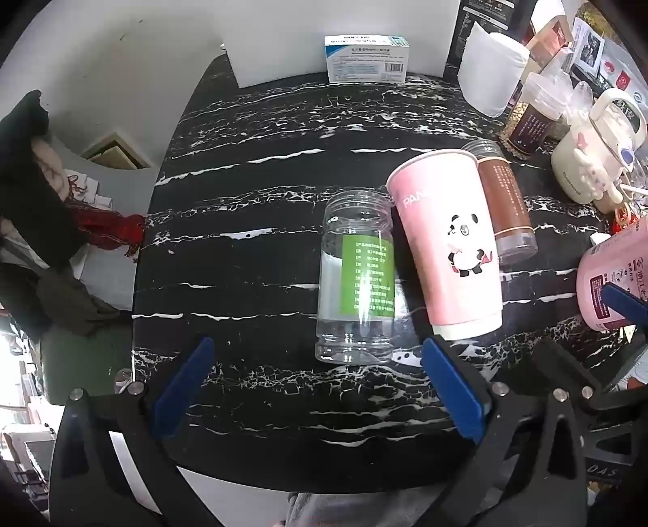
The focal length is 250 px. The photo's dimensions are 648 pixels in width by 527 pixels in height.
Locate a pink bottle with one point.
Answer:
(616,276)

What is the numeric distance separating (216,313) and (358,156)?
0.755ft

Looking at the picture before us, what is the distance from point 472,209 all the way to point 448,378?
0.123m

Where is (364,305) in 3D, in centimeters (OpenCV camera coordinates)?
(3.0, 3.1, 16.5)

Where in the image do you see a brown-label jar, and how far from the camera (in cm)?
(506, 203), 17.0 cm

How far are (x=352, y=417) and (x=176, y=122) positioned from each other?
85.7 cm

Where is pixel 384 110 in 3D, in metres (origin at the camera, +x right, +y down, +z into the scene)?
(0.088, -0.204, 0.288)

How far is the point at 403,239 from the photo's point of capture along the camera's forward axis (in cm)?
23.3

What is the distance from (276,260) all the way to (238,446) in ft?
0.653

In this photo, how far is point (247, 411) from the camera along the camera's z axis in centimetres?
20.0

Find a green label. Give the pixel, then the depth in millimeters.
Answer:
(359,276), 169 millimeters

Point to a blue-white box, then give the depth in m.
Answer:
(367, 59), 0.268 m

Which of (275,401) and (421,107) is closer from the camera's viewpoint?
(275,401)

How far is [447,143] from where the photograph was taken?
0.263 metres

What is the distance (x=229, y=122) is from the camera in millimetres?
314

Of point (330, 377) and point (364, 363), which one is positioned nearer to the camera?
point (364, 363)

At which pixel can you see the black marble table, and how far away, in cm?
(251,227), 25.5 cm

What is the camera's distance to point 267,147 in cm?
28.7

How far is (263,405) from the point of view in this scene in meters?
0.201

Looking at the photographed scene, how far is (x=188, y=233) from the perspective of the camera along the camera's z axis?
26.4 centimetres

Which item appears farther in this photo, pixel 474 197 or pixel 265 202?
pixel 265 202

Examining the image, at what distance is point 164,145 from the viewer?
68.9 cm
